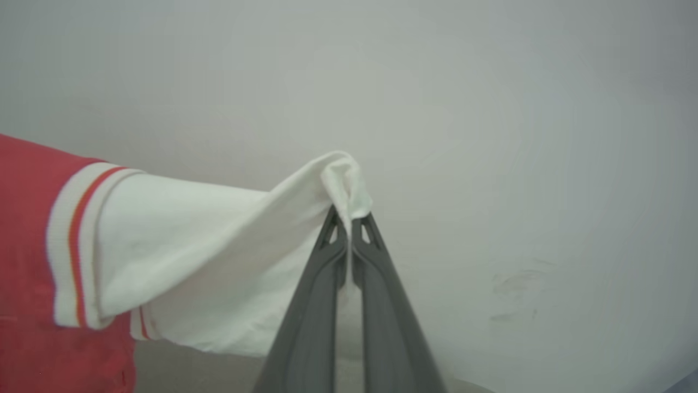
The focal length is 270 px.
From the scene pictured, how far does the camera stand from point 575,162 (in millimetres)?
363

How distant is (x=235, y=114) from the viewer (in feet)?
1.22

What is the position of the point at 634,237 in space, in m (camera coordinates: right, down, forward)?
(0.454, 0.071, 0.397)

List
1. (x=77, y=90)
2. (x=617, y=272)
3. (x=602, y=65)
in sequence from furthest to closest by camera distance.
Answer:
(x=617, y=272) > (x=77, y=90) > (x=602, y=65)

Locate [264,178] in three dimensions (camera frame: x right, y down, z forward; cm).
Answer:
(-12.8, -2.3, 41.0)

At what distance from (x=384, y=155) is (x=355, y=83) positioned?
0.11 meters

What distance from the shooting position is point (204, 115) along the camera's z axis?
1.223 ft

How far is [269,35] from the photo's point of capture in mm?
332

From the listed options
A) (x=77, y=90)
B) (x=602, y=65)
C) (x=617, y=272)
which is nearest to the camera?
(x=602, y=65)

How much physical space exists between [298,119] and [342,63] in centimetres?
9.4

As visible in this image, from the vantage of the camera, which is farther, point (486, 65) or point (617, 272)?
point (617, 272)

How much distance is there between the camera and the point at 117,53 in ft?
1.12

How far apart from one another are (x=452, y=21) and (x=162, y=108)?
0.40m

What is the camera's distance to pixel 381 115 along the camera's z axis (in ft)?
1.20

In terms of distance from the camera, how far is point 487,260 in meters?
0.44

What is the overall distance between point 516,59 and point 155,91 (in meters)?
0.48

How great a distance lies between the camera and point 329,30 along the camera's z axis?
328 mm

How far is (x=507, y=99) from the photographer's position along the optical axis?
344 millimetres

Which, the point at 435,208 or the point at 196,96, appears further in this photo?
the point at 435,208

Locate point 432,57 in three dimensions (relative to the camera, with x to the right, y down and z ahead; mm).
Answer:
(106, -170, 330)

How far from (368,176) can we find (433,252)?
17.8cm

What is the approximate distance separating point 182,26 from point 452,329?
651 millimetres
